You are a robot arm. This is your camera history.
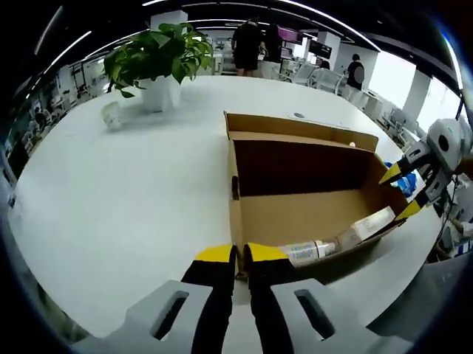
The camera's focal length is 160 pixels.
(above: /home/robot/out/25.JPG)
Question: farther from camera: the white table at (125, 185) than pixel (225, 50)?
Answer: no

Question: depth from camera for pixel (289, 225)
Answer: about 215 mm

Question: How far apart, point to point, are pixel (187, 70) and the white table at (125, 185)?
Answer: about 335 mm

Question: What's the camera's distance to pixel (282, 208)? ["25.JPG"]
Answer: about 234 mm

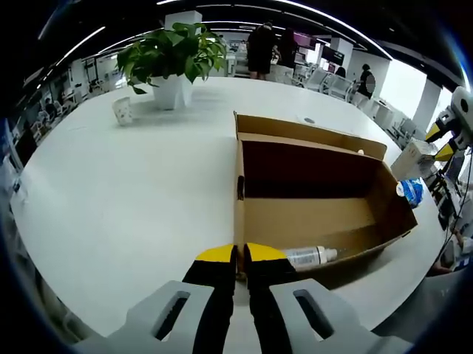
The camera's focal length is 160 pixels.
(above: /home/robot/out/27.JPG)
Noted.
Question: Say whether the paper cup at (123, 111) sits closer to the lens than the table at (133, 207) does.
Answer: no

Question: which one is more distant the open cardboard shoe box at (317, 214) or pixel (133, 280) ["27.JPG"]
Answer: the open cardboard shoe box at (317, 214)

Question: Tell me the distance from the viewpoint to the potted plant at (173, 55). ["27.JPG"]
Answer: about 293 mm

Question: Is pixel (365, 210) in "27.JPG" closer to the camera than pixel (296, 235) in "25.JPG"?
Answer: no

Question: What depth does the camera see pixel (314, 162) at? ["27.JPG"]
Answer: about 219 mm

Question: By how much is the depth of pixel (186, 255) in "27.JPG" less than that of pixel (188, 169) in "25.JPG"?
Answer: 102 mm

